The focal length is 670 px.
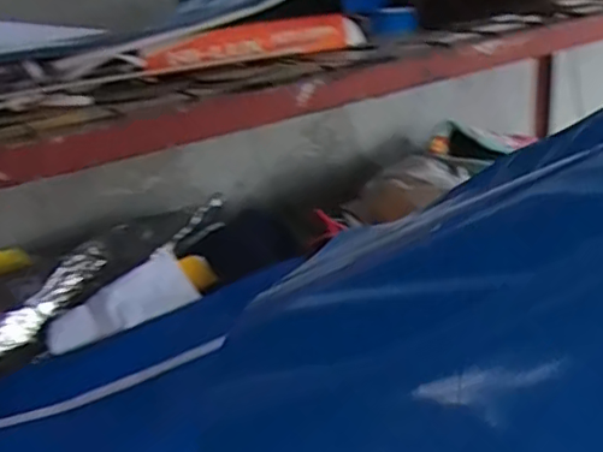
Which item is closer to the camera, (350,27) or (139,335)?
(350,27)

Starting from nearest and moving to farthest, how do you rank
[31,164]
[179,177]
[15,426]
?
1. [31,164]
2. [15,426]
3. [179,177]

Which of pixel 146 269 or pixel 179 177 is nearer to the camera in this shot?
pixel 146 269

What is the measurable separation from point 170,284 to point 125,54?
34.0 centimetres

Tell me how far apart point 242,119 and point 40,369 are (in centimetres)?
40.3

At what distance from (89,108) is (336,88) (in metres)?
0.18

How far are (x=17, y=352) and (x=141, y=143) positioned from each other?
16.01 inches

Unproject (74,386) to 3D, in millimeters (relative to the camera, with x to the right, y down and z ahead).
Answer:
(-229, 162, 695)

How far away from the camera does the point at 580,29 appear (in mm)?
623

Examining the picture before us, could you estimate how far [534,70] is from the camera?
1164 mm

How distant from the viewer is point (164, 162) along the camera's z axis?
0.98 meters

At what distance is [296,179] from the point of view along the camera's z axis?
1.12m

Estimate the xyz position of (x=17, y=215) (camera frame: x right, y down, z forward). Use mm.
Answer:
(-363, -13, 886)

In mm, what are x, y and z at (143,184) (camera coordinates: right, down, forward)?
(-227, -60, 990)

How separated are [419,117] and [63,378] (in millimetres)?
729

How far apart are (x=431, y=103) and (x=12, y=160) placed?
0.85 meters

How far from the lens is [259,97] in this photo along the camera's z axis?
502 mm

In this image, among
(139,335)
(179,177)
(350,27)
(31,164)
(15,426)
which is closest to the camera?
(31,164)

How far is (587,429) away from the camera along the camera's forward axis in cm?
24.4

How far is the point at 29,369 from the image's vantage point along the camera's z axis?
2.433 feet

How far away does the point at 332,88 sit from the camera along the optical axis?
1.725ft

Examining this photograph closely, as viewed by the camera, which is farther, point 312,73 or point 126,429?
point 126,429

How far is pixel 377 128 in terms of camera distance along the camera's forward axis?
1.14 meters
